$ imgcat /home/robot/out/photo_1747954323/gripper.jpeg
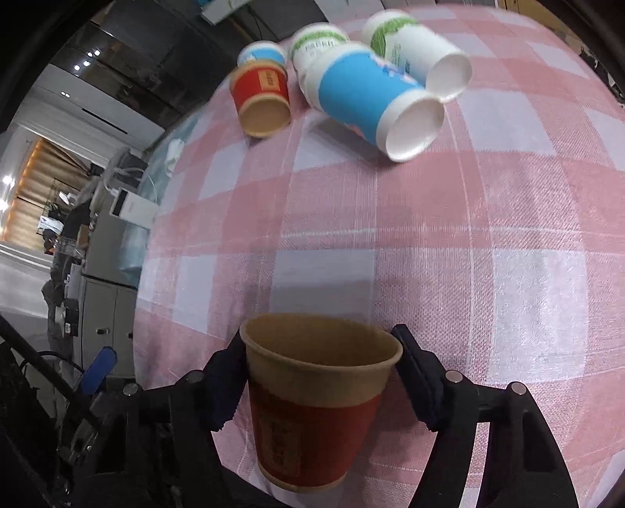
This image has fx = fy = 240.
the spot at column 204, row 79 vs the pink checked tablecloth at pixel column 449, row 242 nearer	The pink checked tablecloth at pixel column 449, row 242.
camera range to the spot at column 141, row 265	0.55 meters.
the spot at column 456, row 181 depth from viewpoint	0.13 meters.
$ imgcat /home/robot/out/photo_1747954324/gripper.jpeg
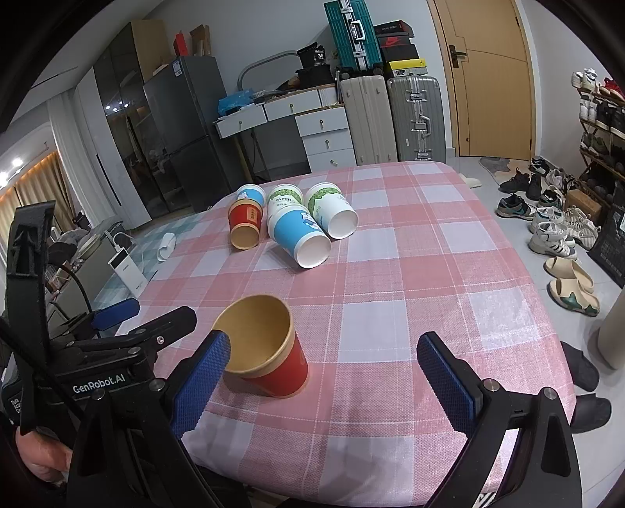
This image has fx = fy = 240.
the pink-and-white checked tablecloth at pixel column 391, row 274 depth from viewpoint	0.29 meters.
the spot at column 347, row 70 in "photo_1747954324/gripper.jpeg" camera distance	1.19 meters.
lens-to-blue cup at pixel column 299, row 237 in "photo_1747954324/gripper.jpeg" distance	0.31 meters.
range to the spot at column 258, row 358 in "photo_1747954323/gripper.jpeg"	0.08 meters.
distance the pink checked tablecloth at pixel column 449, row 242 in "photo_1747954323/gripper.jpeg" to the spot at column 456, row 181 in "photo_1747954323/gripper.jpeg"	0.04 meters.
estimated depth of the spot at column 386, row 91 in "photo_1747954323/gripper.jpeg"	0.10 meters.
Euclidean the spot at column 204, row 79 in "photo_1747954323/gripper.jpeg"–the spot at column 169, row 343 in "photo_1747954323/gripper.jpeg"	1.95 meters.
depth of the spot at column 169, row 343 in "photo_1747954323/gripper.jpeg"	0.23 meters.
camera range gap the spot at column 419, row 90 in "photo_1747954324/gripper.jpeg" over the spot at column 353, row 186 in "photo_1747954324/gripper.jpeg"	0.60 meters.
